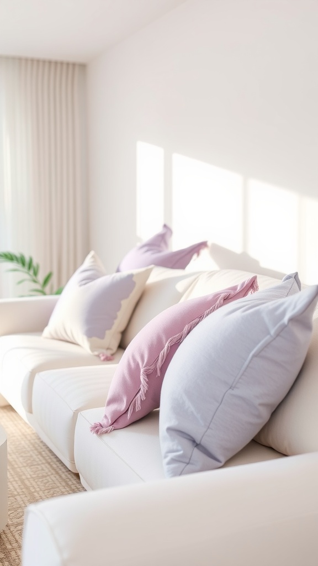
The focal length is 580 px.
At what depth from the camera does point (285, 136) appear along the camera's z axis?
105 inches

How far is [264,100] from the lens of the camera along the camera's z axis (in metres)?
2.77

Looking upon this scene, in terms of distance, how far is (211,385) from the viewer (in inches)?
54.2

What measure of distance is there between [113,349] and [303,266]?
3.27ft

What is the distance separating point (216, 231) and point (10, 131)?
239 centimetres

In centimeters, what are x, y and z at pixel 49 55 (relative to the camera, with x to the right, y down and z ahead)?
(-87, -181, 463)

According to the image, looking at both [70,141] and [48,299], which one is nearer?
[48,299]

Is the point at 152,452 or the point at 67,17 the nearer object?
the point at 152,452

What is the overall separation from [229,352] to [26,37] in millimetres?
3535

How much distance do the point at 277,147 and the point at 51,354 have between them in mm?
1443

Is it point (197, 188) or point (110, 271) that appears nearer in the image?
point (197, 188)

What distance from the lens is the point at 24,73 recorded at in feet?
15.7

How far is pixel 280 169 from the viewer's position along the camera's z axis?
272cm

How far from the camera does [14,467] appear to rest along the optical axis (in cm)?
247

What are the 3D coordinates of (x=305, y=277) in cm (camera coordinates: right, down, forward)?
(66, -3, 262)

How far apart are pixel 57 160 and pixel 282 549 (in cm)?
443

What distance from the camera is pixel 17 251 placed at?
4941 millimetres

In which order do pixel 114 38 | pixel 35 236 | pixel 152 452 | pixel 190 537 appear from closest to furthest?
pixel 190 537
pixel 152 452
pixel 114 38
pixel 35 236

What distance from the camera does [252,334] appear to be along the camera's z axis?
136cm

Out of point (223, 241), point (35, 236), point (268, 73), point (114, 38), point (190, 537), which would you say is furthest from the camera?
point (35, 236)

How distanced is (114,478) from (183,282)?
1.32 metres

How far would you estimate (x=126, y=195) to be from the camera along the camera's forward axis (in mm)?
4379

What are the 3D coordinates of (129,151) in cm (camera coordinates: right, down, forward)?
(-22, -96, 427)
